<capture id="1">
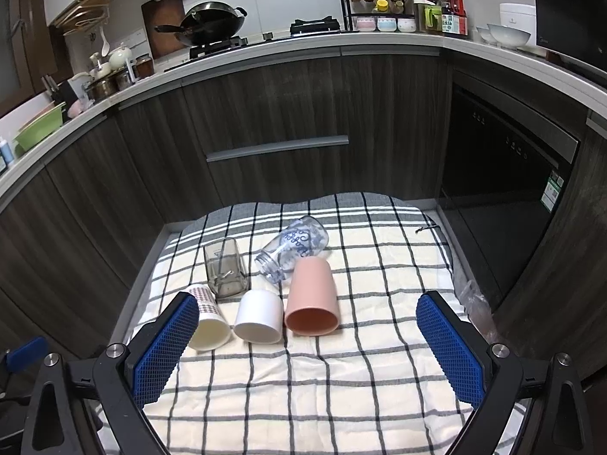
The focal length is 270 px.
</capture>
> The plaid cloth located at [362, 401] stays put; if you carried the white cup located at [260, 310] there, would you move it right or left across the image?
right
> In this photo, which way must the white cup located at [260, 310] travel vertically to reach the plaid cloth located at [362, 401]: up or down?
down
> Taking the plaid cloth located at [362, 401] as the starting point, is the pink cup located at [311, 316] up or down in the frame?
up
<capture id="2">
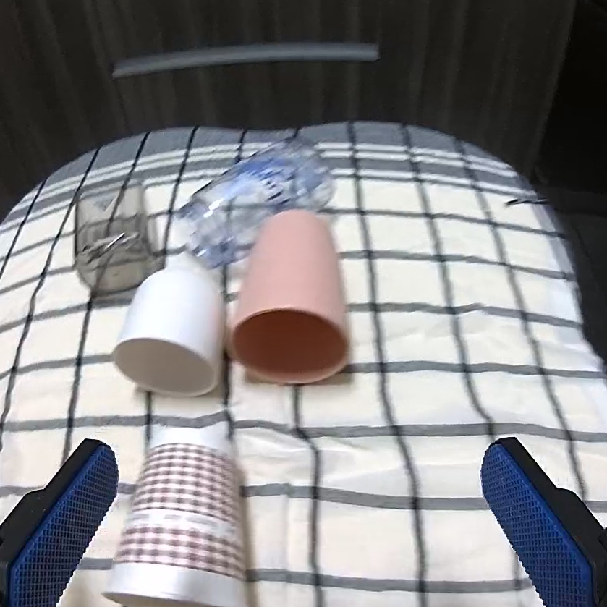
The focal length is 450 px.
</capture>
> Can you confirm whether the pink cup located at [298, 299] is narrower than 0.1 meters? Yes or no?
yes
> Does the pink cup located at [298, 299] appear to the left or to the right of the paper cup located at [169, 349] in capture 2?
right
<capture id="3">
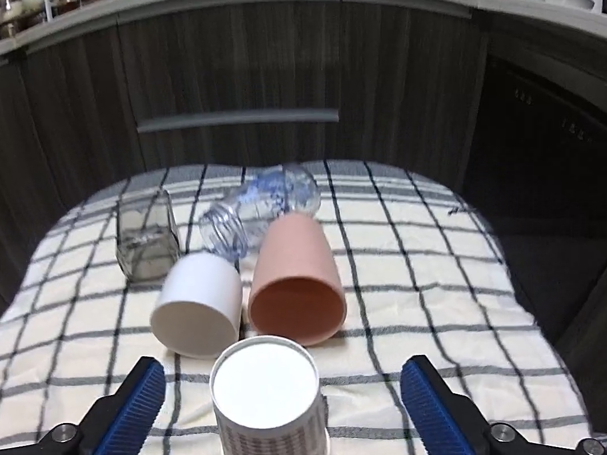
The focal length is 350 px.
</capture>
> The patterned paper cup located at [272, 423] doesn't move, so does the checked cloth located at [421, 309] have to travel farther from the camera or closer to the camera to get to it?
closer
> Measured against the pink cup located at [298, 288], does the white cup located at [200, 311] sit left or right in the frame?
left
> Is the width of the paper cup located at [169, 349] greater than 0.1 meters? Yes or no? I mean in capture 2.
no
